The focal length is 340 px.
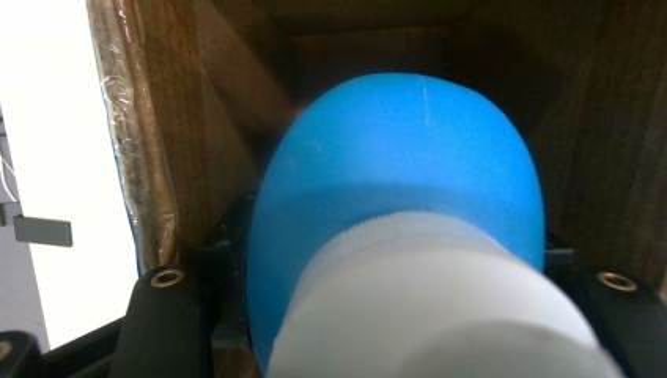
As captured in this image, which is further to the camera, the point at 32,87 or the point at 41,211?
the point at 41,211

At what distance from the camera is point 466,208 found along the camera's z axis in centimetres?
7.9

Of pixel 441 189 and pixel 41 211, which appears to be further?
pixel 41 211

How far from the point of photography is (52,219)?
0.266 metres

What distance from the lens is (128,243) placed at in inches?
10.49

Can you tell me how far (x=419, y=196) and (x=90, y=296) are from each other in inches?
12.34

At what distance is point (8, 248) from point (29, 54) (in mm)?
156

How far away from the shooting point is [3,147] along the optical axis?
0.254 meters

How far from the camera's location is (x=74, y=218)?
0.265m

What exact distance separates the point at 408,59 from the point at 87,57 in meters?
0.217

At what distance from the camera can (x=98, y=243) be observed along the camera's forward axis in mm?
269

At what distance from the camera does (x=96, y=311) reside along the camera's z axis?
284 mm

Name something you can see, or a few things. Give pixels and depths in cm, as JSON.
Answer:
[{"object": "blue bottle", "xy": [401, 174], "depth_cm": 7.7}]

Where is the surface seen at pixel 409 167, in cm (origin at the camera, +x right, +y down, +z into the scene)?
(1.7, -0.5, 7.7)

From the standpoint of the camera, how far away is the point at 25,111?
24.6 centimetres

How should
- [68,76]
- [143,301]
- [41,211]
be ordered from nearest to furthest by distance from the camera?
[143,301]
[68,76]
[41,211]

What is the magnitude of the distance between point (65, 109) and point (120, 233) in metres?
0.098

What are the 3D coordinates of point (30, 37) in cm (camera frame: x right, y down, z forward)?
(-20.7, -10.4, 23.2)
